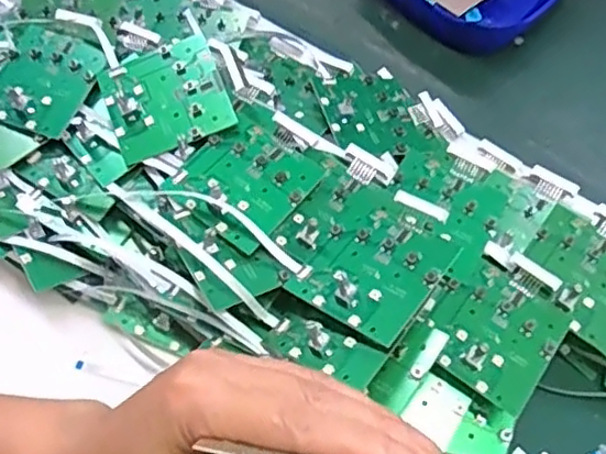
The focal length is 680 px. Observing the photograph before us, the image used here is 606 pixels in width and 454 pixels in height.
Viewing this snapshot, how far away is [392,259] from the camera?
406 mm

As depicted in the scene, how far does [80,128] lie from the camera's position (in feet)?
1.468

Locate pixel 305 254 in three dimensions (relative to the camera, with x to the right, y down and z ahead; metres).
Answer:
(0.001, 0.017, 0.418)

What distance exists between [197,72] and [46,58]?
11.5 centimetres

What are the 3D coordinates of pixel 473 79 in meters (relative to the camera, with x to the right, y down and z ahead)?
(0.151, -0.130, 0.605)

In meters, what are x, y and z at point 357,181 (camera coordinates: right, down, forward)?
(0.037, -0.030, 0.455)

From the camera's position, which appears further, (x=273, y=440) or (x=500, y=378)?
(x=500, y=378)

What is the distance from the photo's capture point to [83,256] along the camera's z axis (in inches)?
17.50

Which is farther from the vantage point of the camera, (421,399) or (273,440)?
(421,399)

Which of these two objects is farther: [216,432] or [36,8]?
[36,8]

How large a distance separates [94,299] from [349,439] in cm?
26.2

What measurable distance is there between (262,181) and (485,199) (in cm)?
15.5

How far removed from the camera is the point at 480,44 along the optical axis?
60.8 cm

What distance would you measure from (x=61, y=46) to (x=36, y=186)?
107mm

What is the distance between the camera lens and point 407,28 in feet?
2.062

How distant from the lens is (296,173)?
17.38 inches

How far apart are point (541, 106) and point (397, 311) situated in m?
0.296

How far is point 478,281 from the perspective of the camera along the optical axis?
434 mm

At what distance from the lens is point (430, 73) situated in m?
0.605

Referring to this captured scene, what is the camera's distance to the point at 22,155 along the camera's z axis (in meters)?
0.454

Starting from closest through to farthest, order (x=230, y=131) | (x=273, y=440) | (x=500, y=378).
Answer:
1. (x=273, y=440)
2. (x=500, y=378)
3. (x=230, y=131)

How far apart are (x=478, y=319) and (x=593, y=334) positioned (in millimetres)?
72

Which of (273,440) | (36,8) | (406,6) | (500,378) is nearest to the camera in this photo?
(273,440)
